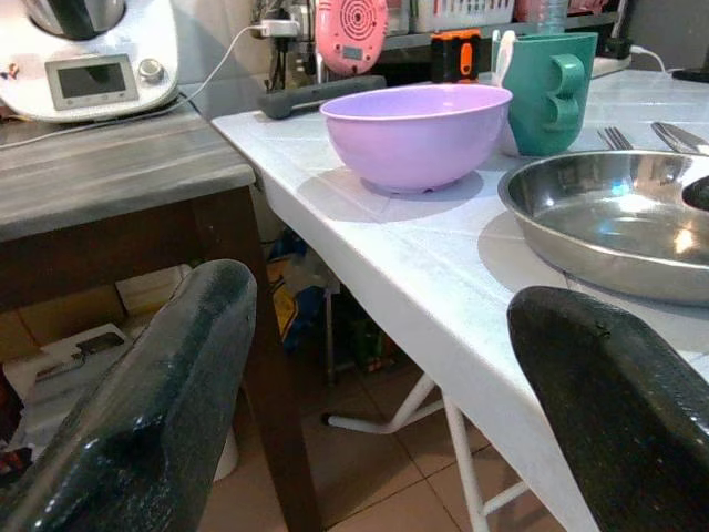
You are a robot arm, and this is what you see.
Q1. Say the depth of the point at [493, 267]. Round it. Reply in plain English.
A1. Approximately 24cm.

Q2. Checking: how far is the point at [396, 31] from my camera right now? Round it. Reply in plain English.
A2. Looks like 84cm.

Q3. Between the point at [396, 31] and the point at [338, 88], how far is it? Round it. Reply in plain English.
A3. My estimate is 24cm.

